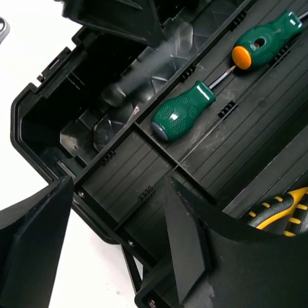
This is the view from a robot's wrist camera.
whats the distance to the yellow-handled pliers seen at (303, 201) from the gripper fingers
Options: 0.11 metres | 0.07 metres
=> 0.11 metres
